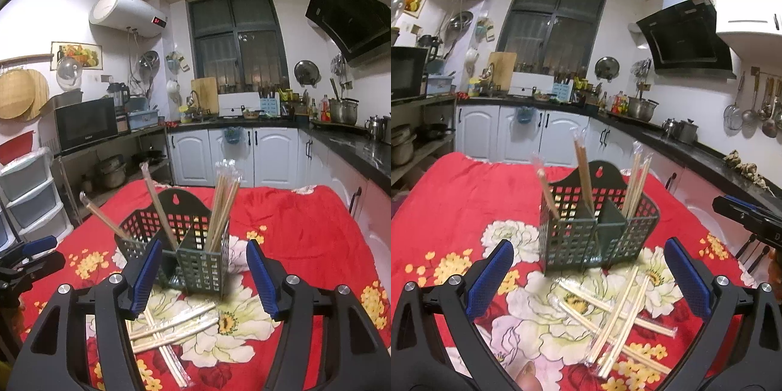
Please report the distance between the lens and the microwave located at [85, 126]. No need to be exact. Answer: 89 cm
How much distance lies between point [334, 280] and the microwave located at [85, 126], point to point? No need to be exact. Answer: 124 cm
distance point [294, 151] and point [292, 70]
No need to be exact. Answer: 103 cm
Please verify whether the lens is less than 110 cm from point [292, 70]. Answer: No
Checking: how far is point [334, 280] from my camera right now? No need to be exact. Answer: 23 cm
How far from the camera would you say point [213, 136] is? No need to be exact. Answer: 166 cm
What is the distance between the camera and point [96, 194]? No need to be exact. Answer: 119 cm
